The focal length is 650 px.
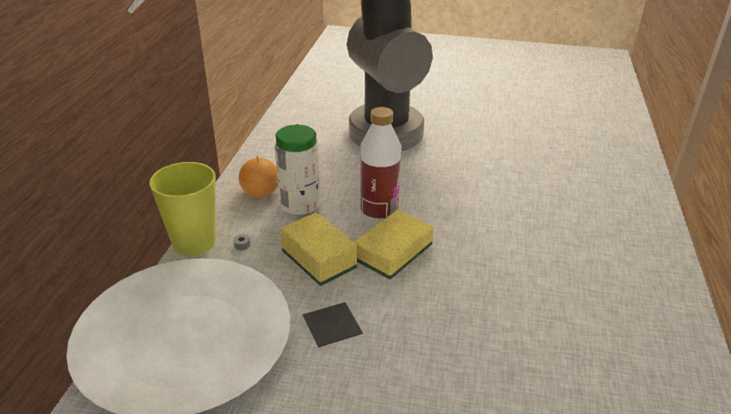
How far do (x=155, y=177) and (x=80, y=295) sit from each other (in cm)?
61.5

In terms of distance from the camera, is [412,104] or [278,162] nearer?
[278,162]

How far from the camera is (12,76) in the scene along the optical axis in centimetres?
107.3

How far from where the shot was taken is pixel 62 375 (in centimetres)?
131.8

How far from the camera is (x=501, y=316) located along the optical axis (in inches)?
31.77

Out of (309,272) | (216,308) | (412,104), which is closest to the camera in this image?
(216,308)

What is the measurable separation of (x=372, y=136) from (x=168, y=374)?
0.40 metres

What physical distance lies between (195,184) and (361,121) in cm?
35.7

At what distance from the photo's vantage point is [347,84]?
1.35 m

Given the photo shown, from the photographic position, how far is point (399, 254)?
85.5cm

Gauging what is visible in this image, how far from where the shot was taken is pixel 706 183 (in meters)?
2.41

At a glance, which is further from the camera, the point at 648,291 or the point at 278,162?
the point at 278,162

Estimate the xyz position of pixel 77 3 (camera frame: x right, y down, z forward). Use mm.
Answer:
(-541, -381, 1216)

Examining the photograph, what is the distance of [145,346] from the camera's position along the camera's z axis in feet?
2.48

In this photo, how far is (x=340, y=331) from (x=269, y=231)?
227mm

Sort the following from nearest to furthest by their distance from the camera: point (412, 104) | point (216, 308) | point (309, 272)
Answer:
point (216, 308)
point (309, 272)
point (412, 104)

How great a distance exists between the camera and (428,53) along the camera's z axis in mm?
1060

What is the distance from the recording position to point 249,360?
73.1 centimetres

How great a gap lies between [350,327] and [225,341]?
149 mm

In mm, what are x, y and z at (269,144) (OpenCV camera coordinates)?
(-170, -111, 1148)

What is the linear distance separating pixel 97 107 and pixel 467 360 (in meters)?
0.96

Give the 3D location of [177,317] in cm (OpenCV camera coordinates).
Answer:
(-23.1, 13.6, 79.4)
